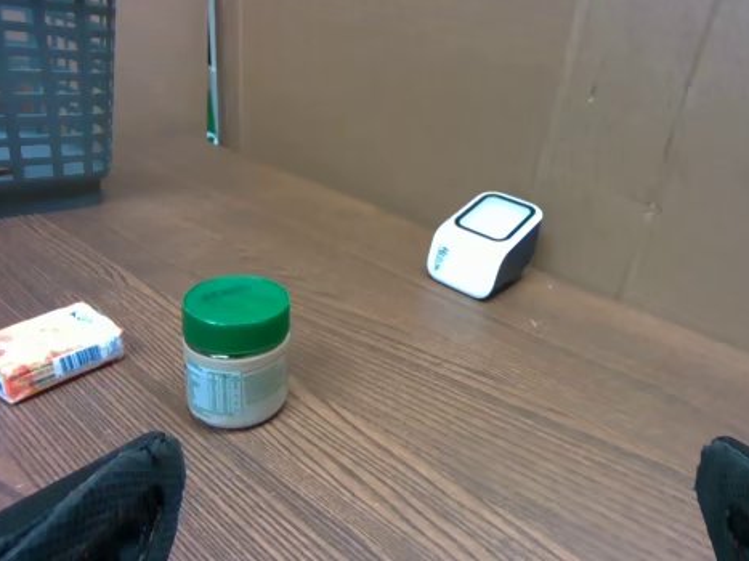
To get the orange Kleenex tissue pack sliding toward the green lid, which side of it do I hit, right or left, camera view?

left

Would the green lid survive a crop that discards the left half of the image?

no

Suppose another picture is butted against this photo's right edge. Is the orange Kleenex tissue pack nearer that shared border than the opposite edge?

no

